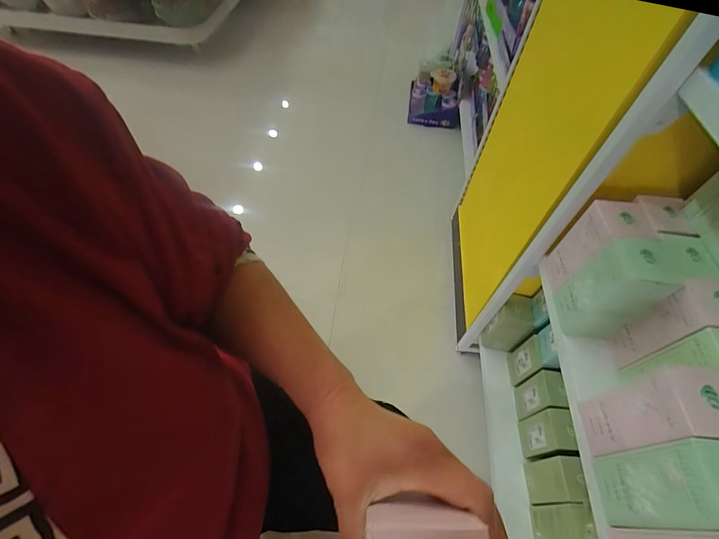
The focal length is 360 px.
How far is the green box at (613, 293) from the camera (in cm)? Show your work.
Edge pixels: (558, 320), (674, 245)
Physical size ≈ 17.8 cm
Size in the image = √((674 − 558)² + (320 − 245)²) = 138 px
Depth = focal length × physical size ÷ size in the image = 360 × 17.8 ÷ 138 = 46.4 cm
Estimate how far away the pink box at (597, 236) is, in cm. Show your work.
Edge pixels: (539, 266), (644, 211)
Physical size ≈ 16.6 cm
Size in the image = √((644 − 539)² + (266 − 211)²) = 119 px
Depth = focal length × physical size ÷ size in the image = 360 × 16.6 ÷ 119 = 50.2 cm
